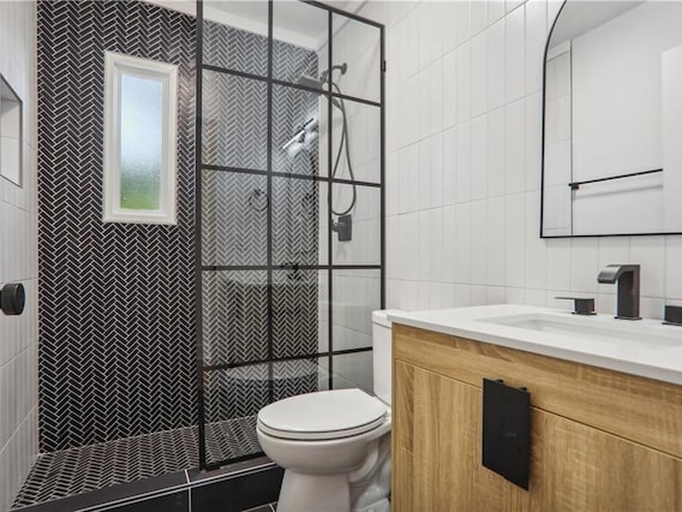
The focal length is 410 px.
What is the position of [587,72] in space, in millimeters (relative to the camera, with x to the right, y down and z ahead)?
(743, -551, 1207)

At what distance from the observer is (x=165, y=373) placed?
2466 millimetres

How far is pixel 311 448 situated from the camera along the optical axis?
54.0 inches

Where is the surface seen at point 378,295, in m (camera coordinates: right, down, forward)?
(0.20, 0.20, 2.14)

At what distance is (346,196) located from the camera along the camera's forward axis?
2.05m

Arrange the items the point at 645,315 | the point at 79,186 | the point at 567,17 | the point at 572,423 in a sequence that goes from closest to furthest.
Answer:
the point at 572,423 → the point at 645,315 → the point at 567,17 → the point at 79,186

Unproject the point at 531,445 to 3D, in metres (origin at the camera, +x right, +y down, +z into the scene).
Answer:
(0.37, 0.36, 0.78)

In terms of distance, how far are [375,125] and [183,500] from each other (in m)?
1.91

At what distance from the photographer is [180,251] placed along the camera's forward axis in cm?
252

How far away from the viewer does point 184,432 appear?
2.43 metres

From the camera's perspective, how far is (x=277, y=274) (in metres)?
1.86

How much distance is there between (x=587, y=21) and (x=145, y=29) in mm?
2322

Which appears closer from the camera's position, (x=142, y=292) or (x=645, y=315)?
(x=645, y=315)

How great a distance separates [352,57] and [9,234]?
1716mm

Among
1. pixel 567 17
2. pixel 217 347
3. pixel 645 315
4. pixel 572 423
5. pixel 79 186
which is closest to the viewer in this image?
pixel 572 423

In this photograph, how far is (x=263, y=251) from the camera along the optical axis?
1.83 meters

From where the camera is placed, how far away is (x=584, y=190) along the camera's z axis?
1217 mm

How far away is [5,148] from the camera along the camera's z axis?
70.3 inches

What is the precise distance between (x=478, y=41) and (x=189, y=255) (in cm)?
193

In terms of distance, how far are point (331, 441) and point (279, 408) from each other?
285 millimetres

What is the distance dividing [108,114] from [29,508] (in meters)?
1.91

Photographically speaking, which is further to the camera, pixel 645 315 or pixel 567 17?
pixel 567 17
